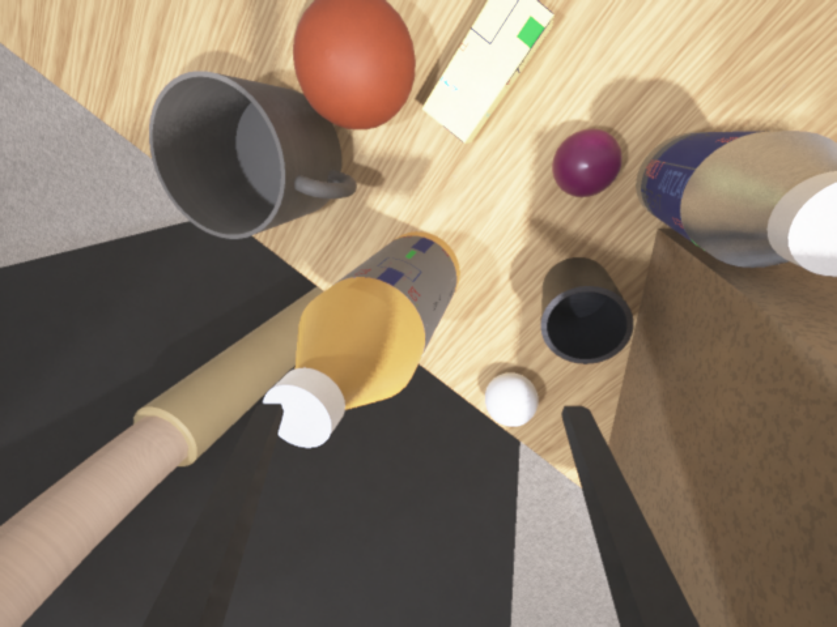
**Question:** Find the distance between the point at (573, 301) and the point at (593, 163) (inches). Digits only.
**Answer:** 4.1

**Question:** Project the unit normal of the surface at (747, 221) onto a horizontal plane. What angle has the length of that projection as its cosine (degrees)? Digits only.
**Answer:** 24

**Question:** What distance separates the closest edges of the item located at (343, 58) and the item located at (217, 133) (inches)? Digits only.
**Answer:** 0.4

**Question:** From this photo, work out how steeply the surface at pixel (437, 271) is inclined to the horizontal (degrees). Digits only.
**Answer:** 90

